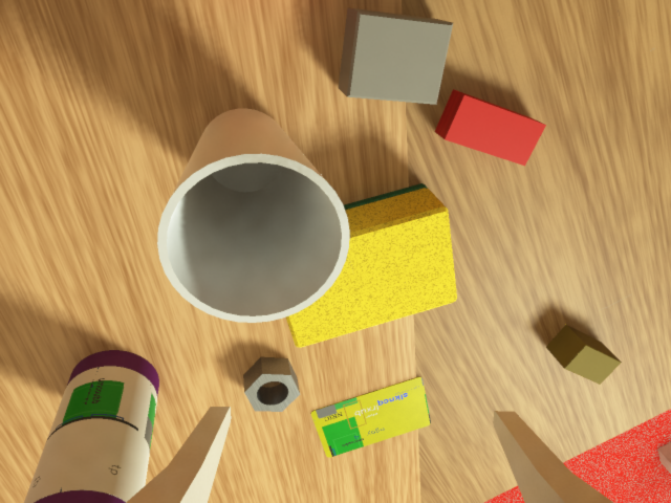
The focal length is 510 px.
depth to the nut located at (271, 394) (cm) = 34.9
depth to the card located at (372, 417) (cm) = 38.9
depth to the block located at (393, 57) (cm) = 24.2
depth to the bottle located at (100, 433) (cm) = 26.1
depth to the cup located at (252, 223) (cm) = 25.3
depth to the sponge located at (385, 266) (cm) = 28.1
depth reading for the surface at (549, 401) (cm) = 42.2
